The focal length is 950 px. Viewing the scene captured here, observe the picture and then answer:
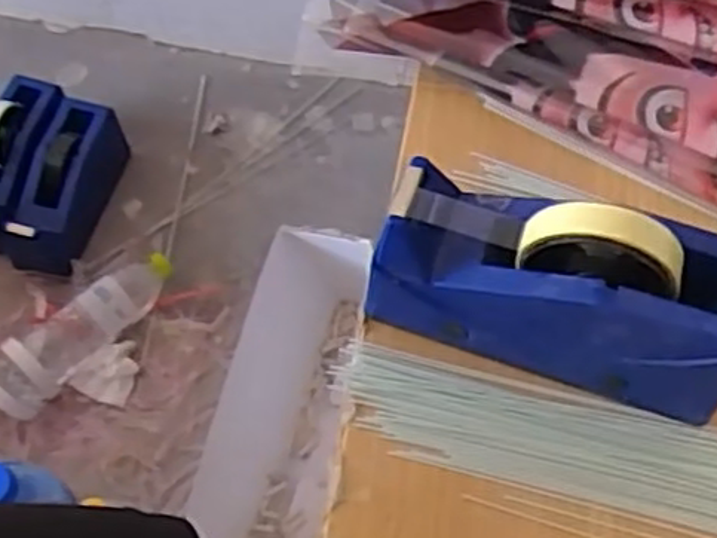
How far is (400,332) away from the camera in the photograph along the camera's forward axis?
557 millimetres

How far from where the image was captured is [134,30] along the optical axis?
1281mm

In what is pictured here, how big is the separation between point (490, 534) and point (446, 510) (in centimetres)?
2.6

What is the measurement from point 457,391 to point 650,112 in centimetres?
22.3

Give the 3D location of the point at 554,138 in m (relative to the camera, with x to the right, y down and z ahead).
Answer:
(0.128, -0.085, 0.617)

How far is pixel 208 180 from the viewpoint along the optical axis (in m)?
1.215

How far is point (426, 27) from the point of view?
63.5 cm

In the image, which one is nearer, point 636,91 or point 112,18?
point 636,91

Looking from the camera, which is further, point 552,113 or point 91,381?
point 91,381

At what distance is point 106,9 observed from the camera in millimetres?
1265

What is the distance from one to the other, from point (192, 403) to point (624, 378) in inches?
25.99

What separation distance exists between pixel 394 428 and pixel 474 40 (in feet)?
0.869

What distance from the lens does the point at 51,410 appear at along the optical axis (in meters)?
1.053

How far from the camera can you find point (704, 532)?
502 millimetres

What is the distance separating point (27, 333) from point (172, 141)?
324mm

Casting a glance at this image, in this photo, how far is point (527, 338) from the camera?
0.510 metres

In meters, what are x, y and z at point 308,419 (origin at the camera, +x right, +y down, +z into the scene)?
(-0.035, 0.103, 0.651)

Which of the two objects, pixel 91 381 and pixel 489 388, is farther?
pixel 91 381

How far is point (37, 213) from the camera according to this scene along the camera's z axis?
43.10 inches

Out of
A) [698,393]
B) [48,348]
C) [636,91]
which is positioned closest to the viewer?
[698,393]

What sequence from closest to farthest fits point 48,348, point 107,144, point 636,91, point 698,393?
1. point 698,393
2. point 636,91
3. point 48,348
4. point 107,144

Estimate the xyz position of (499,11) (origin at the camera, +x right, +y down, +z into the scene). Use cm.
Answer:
(9.4, -17.1, 62.9)
